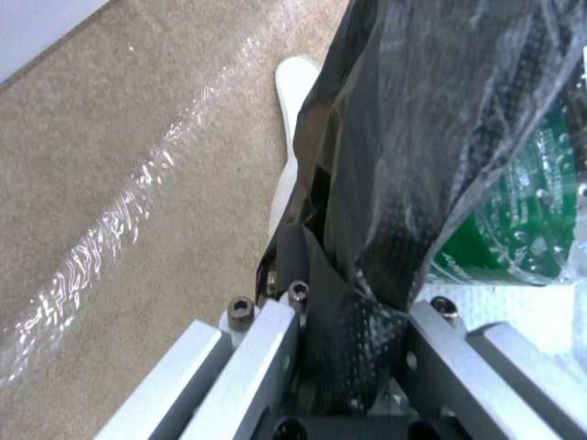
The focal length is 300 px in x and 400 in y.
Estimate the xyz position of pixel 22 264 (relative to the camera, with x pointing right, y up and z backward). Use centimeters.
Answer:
(-29.0, -3.6, -31.8)

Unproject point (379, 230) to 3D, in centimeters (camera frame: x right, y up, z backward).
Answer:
(2.1, -0.2, -7.3)

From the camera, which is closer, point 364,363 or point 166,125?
point 364,363

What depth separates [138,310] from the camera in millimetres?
358

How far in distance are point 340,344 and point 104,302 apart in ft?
1.165

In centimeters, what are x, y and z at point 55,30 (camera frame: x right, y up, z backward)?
(-27.4, 16.5, -34.3)

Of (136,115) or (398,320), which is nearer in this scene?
(398,320)

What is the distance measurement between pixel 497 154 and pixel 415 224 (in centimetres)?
2.0

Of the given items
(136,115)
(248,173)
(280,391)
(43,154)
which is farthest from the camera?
(248,173)

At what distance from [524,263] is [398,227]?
6.1 cm

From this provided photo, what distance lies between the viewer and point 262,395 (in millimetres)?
70

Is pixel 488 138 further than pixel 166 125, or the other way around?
pixel 166 125

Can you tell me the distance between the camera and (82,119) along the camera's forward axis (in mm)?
371

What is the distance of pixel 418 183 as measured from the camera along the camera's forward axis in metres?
0.068

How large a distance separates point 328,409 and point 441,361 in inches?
1.26

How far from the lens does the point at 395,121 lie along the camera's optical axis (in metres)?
0.072

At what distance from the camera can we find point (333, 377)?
8.2cm

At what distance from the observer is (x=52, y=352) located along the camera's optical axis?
317 millimetres

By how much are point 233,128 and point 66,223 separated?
24.0 cm

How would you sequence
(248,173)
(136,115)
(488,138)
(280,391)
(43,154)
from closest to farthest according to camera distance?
(488,138) → (280,391) → (43,154) → (136,115) → (248,173)

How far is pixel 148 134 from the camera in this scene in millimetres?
409

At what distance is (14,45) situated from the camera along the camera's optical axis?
31.2 centimetres
